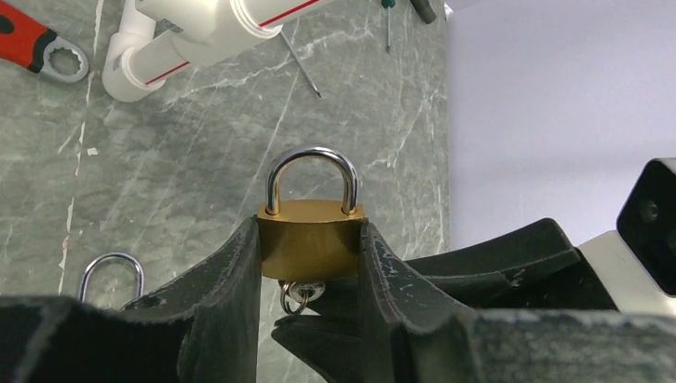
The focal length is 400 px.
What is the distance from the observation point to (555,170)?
0.683 m

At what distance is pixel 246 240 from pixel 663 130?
70.4 cm

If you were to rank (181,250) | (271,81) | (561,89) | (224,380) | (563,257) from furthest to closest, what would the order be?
(561,89), (271,81), (181,250), (563,257), (224,380)

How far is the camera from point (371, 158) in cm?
56.9

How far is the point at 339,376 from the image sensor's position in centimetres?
15.2

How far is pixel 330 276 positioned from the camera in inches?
5.67

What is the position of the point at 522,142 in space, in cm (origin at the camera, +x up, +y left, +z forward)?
(8.9, -33.3, 72.5)

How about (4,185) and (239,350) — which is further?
(4,185)

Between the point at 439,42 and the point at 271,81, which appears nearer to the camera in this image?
the point at 271,81

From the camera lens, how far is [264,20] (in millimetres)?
187

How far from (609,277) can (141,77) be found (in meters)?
0.293

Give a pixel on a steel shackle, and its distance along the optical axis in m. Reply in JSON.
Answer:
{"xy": [349, 181], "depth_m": 0.133}

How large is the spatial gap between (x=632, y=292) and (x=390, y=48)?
21.41 inches

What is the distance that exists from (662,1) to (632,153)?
240 millimetres

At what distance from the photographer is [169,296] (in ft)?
0.258

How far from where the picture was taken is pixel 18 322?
33mm

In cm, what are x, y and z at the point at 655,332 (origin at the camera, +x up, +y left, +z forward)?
(-1.2, -2.6, 3.3)

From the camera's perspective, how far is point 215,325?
0.075m
